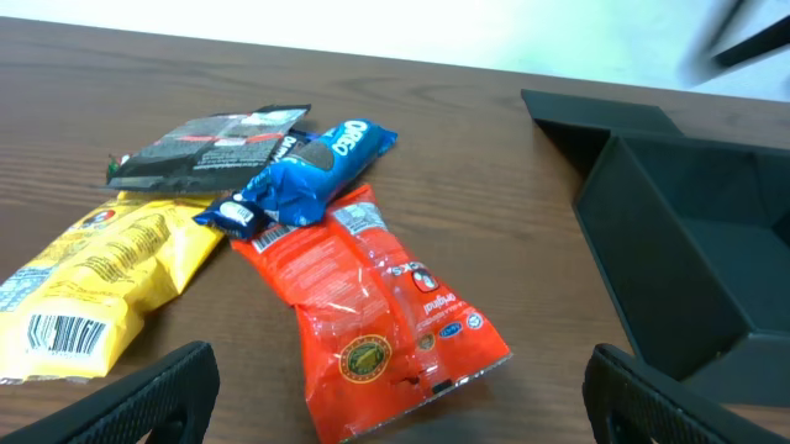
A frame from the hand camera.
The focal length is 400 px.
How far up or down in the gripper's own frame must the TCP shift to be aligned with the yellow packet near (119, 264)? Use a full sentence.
The gripper's vertical error to the yellow packet near (119, 264), expressed in its own frame, is 1.7 in down.

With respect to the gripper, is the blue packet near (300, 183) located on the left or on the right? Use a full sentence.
From the hand's current position, the blue packet near (300, 183) is to the left.

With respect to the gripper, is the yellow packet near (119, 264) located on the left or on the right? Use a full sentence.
From the hand's current position, the yellow packet near (119, 264) is to the left.

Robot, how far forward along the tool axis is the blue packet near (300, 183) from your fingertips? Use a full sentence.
The fingertips would come level with the blue packet near (300, 183) after a forward move of 6.5 in.

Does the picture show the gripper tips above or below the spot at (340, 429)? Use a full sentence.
In the picture, the gripper tips are above the spot at (340, 429).

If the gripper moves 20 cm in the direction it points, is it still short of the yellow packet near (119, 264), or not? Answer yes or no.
no

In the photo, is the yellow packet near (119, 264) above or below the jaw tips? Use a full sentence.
The yellow packet near (119, 264) appears above the jaw tips in the photo.

